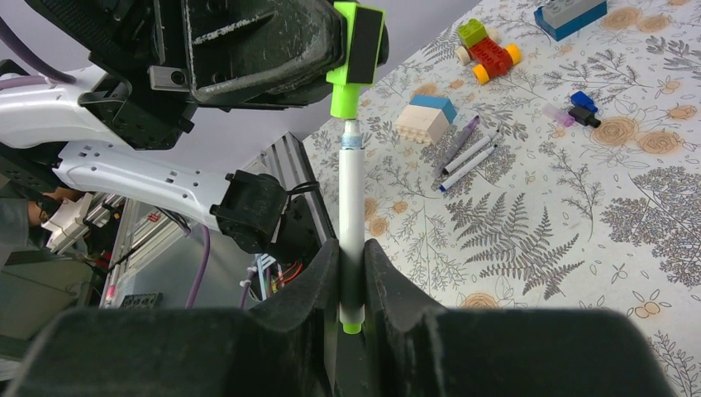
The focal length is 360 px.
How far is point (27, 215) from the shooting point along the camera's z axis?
1139 millimetres

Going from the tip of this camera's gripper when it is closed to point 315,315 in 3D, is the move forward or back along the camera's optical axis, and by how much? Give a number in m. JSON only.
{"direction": "back", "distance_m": 0.077}

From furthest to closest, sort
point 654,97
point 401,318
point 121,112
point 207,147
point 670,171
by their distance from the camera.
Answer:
point 207,147, point 654,97, point 670,171, point 121,112, point 401,318

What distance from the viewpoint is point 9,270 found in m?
2.42

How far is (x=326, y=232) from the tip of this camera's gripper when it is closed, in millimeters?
375

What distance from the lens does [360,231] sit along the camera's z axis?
128 mm

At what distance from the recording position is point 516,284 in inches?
13.52

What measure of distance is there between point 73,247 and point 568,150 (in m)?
1.49

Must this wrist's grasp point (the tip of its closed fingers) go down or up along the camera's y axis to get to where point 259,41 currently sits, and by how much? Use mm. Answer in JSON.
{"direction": "up", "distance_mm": 80}

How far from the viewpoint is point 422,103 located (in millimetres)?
512

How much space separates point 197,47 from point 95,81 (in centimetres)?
20.8

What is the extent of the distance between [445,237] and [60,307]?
10.868ft

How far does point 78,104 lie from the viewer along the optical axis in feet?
0.94

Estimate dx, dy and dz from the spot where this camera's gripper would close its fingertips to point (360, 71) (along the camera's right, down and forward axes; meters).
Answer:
(0.003, -0.059, -0.037)

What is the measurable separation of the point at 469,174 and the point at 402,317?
398 mm

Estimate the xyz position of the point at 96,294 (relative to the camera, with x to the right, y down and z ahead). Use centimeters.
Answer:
(-181.3, 64.9, 249.0)

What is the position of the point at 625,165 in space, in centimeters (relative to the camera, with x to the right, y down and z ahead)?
(26.5, -3.6, 34.6)

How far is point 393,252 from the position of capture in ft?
1.45

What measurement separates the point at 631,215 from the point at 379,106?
409 millimetres

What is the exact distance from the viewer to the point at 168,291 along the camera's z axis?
67.8 centimetres

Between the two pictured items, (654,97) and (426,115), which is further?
(426,115)

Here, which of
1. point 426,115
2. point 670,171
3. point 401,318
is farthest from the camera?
point 426,115

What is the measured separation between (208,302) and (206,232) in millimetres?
160

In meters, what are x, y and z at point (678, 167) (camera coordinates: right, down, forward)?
(0.293, -0.032, 0.320)

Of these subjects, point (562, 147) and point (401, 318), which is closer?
point (401, 318)

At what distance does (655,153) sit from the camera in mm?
337

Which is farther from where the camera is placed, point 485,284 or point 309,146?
point 309,146
